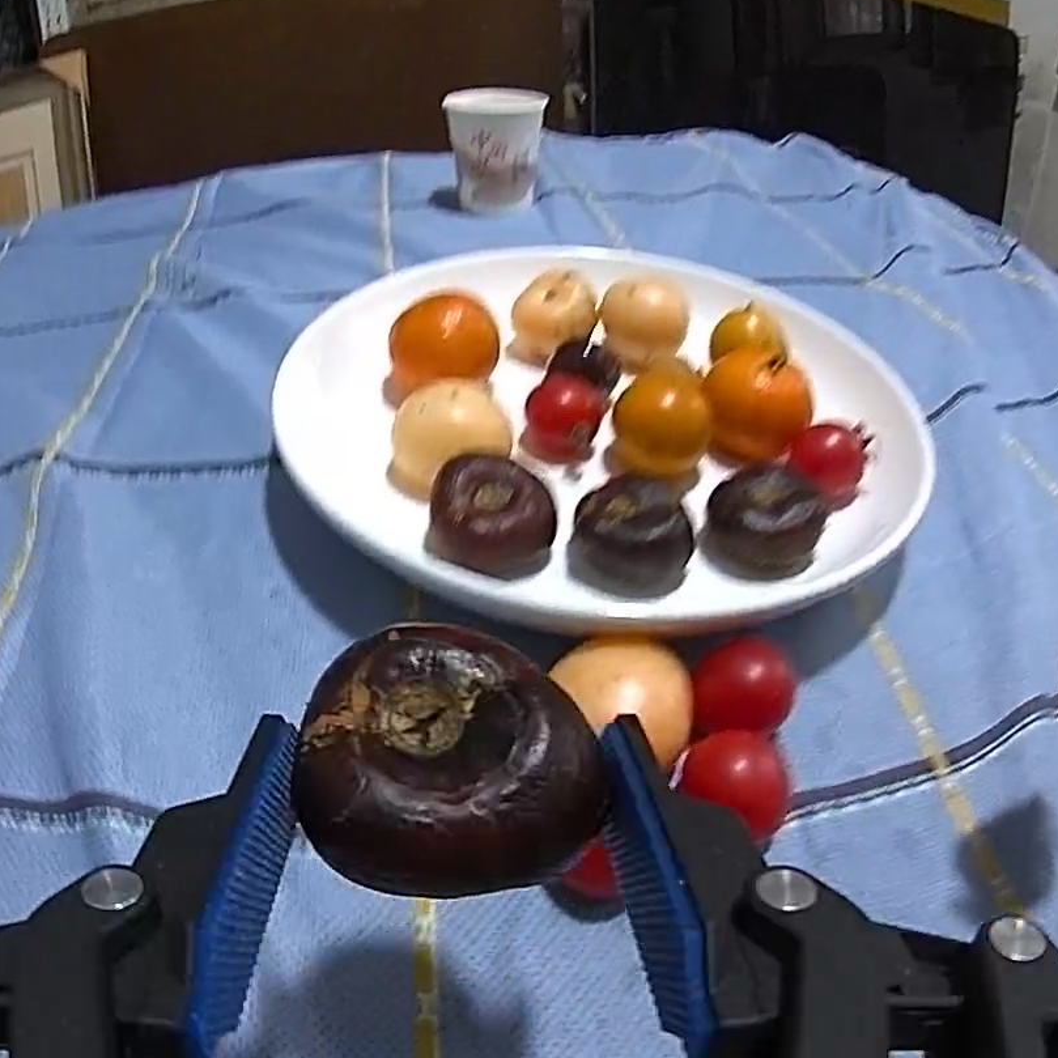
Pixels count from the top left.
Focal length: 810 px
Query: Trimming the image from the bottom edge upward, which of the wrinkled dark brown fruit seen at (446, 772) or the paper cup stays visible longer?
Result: the paper cup
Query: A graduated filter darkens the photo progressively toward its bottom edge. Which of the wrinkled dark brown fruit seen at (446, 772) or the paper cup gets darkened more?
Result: the wrinkled dark brown fruit
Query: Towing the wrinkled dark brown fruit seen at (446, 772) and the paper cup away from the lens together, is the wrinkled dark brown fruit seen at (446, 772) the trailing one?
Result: yes
